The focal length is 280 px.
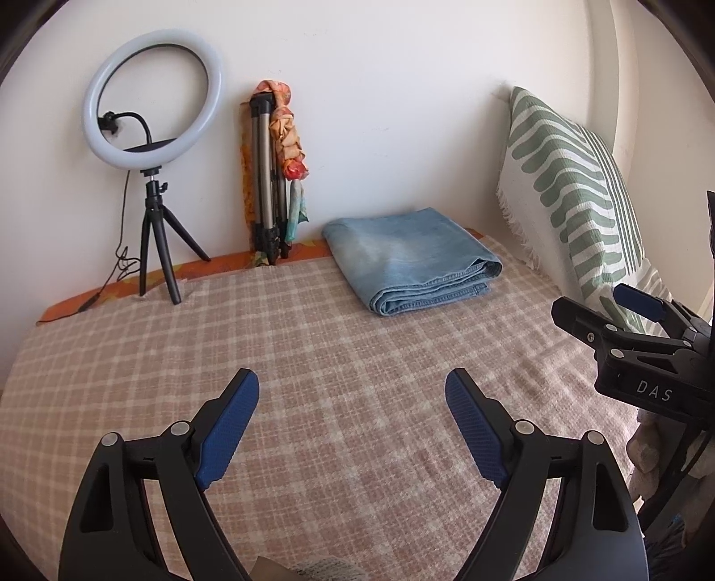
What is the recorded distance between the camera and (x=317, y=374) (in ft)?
0.985

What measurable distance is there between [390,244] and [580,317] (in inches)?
15.21

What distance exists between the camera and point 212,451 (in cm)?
6.4

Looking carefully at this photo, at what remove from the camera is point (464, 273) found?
409 millimetres

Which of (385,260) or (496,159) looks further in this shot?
(496,159)

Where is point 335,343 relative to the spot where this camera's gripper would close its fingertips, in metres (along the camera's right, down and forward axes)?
(-0.021, 0.024, 0.208)

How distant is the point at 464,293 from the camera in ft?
1.386

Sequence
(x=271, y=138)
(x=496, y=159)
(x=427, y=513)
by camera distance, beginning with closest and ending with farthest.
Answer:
1. (x=427, y=513)
2. (x=271, y=138)
3. (x=496, y=159)

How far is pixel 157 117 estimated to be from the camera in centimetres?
30.3

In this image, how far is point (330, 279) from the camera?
0.451m

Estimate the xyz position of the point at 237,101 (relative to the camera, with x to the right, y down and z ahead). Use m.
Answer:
(-0.197, -0.334, 0.355)

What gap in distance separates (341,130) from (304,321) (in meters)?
0.360

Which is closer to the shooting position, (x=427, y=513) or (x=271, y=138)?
(x=427, y=513)

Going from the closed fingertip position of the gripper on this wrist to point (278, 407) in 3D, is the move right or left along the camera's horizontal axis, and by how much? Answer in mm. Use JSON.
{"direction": "left", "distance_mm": 76}

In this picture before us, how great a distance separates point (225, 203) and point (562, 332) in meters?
0.645

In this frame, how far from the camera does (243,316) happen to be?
37.0cm

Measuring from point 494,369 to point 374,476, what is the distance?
0.202 metres

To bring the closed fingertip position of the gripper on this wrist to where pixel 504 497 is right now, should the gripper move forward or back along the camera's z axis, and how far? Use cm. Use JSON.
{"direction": "back", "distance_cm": 8.6}

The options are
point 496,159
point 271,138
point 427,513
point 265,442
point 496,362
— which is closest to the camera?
point 427,513

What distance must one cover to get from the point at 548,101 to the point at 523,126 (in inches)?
9.48

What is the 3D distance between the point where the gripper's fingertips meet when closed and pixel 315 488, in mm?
148

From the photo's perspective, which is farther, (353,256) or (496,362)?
(353,256)

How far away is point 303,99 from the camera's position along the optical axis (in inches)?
15.53

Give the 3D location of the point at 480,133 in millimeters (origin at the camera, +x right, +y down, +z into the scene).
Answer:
(312, -396, 535)

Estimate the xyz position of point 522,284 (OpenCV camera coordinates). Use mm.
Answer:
(336, -23, 472)

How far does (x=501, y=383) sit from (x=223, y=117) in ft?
1.911

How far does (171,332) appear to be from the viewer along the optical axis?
332 millimetres
